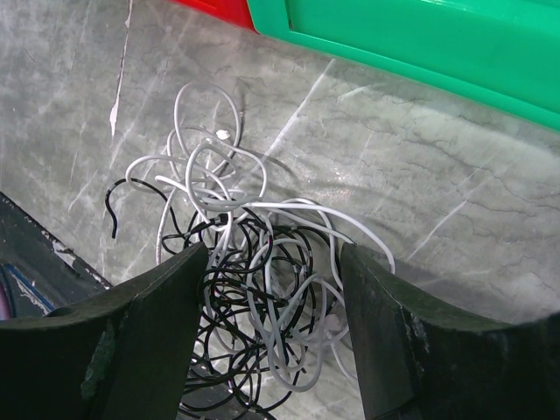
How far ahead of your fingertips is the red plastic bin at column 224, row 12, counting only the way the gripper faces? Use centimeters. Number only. 5.6
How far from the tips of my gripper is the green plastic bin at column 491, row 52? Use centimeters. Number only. 10.3
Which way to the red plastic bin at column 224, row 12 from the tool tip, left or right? left
